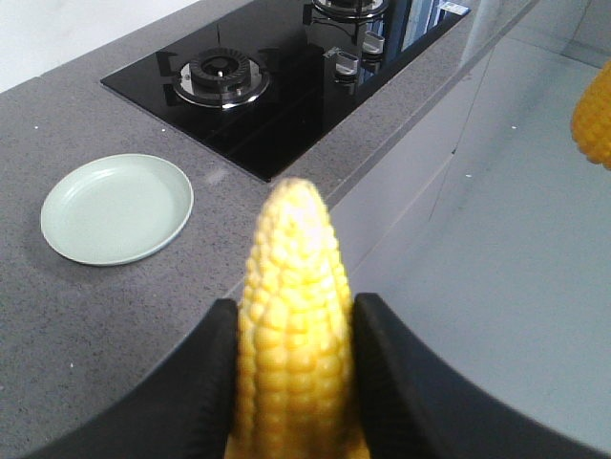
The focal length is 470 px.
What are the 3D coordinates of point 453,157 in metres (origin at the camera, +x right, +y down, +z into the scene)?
(0.468, -0.154, 1.386)

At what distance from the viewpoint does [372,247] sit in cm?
110.9

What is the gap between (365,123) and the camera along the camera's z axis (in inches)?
32.12

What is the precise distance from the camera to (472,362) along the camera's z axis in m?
1.41

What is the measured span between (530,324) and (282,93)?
3.781 ft

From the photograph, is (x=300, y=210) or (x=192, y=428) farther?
(x=300, y=210)

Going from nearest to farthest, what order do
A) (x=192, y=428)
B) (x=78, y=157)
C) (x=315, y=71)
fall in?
(x=192, y=428) < (x=78, y=157) < (x=315, y=71)

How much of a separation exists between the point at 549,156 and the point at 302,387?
89.60 inches

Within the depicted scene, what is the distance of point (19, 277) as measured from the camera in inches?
23.10

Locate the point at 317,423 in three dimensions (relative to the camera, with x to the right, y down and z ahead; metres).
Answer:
(0.005, 0.043, 0.095)

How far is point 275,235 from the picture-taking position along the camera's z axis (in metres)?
0.12

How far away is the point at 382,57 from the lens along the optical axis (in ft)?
3.10

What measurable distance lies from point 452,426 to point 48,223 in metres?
0.65

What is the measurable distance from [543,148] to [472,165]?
22.57 inches

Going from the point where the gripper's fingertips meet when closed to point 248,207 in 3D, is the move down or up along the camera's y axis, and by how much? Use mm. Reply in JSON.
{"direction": "up", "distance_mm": 33}

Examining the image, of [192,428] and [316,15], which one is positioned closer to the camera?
[192,428]

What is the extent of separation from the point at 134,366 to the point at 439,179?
1069 mm

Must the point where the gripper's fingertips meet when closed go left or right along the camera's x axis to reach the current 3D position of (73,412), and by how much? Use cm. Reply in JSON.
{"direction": "left", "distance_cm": 22.4}

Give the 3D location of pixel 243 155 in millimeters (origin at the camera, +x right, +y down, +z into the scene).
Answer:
(-79, -86, 743)

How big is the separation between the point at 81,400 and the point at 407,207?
0.89m

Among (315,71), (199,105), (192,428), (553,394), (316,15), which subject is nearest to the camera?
(192,428)

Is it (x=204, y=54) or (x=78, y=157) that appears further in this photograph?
(x=204, y=54)

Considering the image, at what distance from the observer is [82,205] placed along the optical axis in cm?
65.8

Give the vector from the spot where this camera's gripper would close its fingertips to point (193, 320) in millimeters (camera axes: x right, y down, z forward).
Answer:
(-118, 100, 436)

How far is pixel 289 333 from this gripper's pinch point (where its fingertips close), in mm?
28

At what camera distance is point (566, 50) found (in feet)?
7.99

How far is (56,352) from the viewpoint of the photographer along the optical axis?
52.4cm
